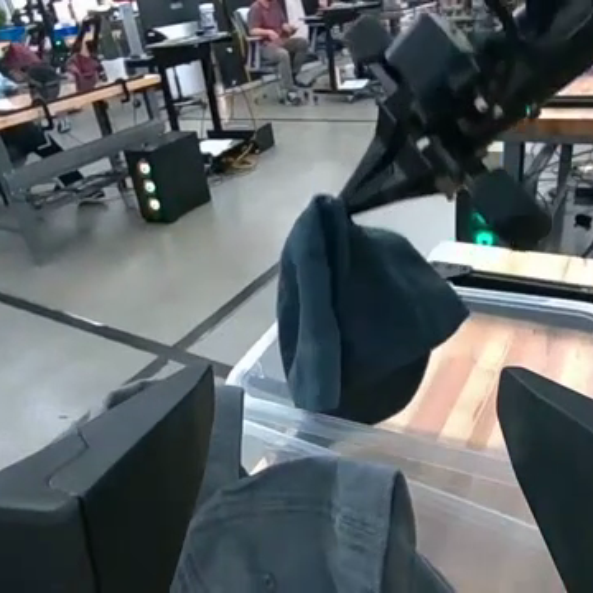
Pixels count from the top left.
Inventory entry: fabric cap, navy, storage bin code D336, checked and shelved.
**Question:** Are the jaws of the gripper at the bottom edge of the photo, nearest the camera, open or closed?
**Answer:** Open

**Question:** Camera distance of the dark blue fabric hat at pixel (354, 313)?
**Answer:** 0.367 m

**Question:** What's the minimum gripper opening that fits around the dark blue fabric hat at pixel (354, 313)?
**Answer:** 0.129 m

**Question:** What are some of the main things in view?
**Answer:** Robot grippers, fabric items, a clear plastic bin, desks, computer towers

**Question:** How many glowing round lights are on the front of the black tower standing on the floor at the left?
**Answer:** There are three glowing round lights on it.

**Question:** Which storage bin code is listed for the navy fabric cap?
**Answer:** The storage bin code listed is D336.

